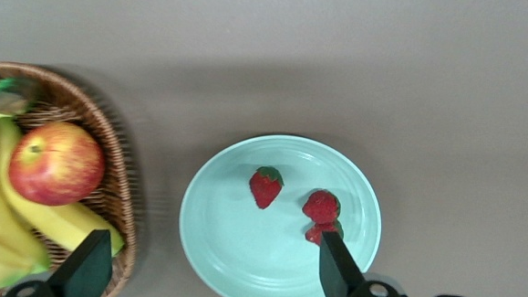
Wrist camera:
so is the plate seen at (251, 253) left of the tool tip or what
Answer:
No.
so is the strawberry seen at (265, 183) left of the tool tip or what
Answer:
No.
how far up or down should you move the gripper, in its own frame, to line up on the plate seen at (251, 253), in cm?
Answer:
11.8 cm down.
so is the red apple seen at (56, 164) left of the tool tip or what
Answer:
Yes.
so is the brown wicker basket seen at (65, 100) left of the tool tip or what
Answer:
Yes.
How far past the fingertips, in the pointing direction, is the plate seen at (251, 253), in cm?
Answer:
20.9 cm.
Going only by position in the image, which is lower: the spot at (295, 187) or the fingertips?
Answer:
The fingertips.
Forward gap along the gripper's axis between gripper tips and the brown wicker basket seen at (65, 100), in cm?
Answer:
18.0 cm.
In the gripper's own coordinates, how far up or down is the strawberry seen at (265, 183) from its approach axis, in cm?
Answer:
2.5 cm down.
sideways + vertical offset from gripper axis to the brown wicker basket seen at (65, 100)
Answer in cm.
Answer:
15.8 cm left, 5.0 cm up.
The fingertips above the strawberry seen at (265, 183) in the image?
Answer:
No.
